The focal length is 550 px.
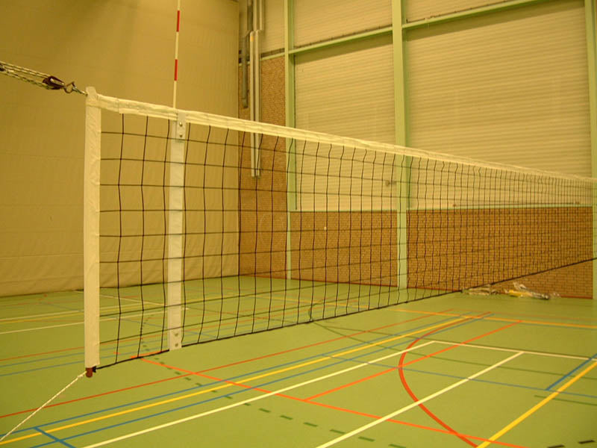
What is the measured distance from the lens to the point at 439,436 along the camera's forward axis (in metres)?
3.22

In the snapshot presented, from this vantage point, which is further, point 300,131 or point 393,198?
point 393,198

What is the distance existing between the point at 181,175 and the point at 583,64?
25.7 feet

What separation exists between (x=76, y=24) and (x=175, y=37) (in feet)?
7.03

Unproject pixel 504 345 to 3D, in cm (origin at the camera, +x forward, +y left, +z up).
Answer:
(561, -209, -123)

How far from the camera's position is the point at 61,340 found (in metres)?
6.05

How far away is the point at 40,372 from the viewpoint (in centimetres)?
472

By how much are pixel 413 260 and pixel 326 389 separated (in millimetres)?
6384

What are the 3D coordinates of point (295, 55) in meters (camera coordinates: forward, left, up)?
(12.16, 0.06, 3.71)

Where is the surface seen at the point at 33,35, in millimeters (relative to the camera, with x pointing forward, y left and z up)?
(9523, 4567, 3253)

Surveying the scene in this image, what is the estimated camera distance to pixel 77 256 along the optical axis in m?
10.1

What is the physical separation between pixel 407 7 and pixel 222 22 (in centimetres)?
438

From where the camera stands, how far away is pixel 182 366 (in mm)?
4922

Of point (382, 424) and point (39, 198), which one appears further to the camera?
point (39, 198)

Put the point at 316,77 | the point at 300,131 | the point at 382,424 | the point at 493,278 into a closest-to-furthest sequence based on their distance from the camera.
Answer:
the point at 382,424
the point at 300,131
the point at 493,278
the point at 316,77

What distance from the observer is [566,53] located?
29.2ft

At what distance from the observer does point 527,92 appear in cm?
929

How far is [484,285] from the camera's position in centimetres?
951

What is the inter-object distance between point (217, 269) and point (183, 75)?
433cm

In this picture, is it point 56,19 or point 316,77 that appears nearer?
point 56,19

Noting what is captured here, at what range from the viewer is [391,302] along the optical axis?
8.42 m

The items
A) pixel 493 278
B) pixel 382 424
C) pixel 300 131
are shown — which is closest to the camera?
pixel 382 424

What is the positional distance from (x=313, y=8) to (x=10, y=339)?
8909 millimetres
